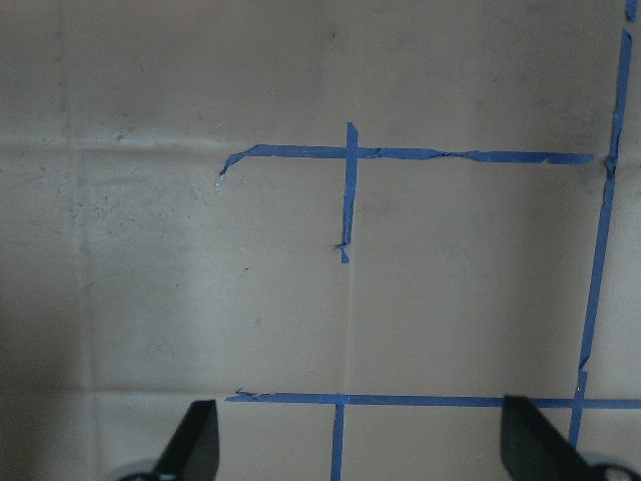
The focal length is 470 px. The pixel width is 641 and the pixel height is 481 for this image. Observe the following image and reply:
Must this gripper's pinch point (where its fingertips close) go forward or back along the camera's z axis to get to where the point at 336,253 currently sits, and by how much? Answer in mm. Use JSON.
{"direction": "forward", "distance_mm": 275}

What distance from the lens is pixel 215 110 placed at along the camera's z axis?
410 mm

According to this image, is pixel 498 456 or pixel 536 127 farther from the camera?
pixel 498 456

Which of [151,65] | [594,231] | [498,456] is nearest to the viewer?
[151,65]

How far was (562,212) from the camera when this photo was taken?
0.43 meters

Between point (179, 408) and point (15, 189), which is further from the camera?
point (179, 408)

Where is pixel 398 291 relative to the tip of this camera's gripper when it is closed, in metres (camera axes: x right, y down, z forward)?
(0.060, -0.010, 0.282)

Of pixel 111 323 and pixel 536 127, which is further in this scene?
pixel 111 323

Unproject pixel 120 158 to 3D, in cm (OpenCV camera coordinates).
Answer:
(-18.1, -7.3, 41.7)

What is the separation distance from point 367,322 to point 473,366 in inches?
4.52

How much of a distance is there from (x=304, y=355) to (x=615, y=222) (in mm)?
318

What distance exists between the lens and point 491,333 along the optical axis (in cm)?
45.1

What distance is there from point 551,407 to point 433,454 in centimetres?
12.8

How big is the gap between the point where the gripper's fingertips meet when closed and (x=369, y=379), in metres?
0.31

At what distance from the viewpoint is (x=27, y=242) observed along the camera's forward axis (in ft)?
1.41

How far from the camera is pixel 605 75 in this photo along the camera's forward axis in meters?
0.41

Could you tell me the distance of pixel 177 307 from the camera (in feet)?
1.45

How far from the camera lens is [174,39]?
1.309 ft

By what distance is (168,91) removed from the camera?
407 mm

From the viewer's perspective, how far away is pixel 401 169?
1.384 feet

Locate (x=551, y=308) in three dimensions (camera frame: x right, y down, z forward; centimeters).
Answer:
(22.0, 6.5, 44.8)

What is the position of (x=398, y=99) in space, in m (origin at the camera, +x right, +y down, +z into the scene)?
(0.066, -0.124, 0.411)

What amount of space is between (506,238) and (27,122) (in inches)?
17.51

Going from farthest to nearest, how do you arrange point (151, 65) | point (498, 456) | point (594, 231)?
point (498, 456)
point (594, 231)
point (151, 65)

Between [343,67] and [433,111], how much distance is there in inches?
3.48

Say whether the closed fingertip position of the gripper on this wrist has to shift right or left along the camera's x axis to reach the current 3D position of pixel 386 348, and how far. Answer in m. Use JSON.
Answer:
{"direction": "right", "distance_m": 0.050}

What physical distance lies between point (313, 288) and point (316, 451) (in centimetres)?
17.2
